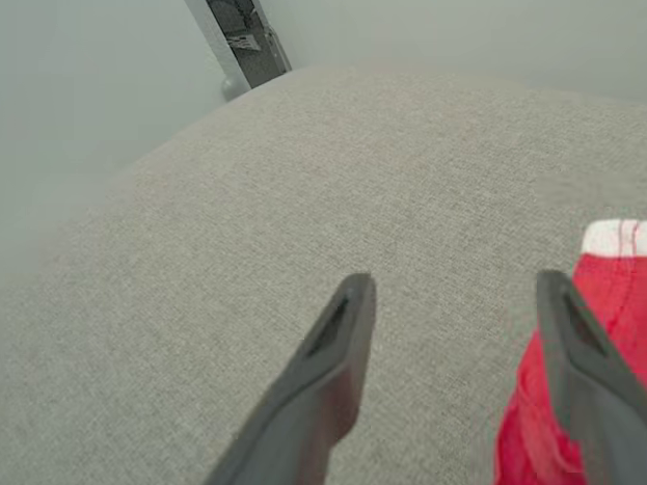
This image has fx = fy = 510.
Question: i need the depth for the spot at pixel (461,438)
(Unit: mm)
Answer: About 181 millimeters from the camera.

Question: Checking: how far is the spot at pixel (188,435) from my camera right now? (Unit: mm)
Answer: That's 239 millimeters.

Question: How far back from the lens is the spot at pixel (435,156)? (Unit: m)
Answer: Maybe 0.322 meters.

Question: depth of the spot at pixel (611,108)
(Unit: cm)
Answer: Estimated at 30.5 centimeters.

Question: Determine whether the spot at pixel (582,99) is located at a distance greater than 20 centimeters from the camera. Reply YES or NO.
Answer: YES

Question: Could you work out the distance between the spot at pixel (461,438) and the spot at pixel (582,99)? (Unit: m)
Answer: It's about 0.256 meters.

